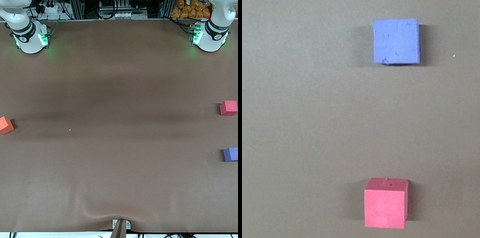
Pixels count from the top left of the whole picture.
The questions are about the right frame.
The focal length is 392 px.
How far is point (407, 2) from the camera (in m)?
0.583
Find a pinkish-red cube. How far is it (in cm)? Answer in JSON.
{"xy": [385, 202], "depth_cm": 57.9}
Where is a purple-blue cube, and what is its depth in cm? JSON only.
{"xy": [395, 40], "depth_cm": 53.7}
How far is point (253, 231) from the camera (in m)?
0.660
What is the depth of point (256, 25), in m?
0.599
